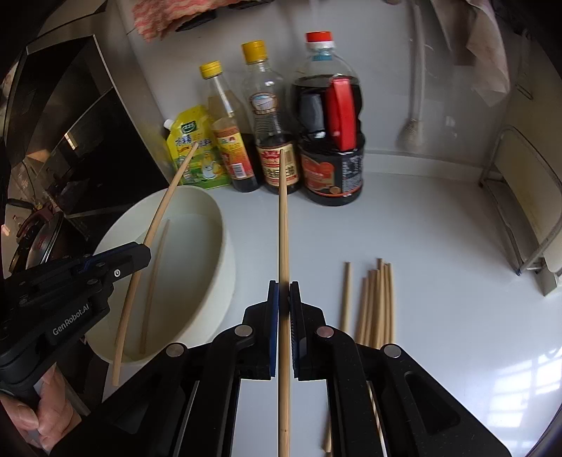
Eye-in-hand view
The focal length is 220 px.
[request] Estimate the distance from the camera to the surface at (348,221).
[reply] Approximately 318 mm.
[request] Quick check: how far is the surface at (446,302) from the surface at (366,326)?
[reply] My estimate is 119 mm.
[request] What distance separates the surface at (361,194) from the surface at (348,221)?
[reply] I'd say 67 mm.
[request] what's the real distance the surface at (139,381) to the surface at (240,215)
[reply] Close to 337 mm.
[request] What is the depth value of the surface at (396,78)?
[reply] Roughly 232 mm from the viewpoint.
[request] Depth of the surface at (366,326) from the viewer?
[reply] It's 220 mm away.
